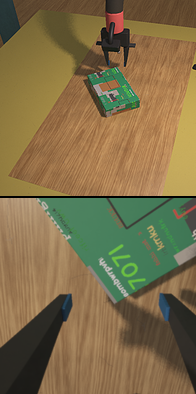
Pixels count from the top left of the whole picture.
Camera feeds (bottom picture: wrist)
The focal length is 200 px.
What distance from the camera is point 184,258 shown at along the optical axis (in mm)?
104

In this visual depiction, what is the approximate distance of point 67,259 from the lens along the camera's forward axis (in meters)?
0.143

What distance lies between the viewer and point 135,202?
9.5cm

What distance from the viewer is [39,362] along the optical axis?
6.9cm

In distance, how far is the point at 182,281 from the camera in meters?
0.142

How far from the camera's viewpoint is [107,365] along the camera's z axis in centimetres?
18.2

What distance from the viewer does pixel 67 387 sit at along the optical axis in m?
0.198

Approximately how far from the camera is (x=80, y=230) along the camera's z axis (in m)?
0.104

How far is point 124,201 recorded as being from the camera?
0.095 meters
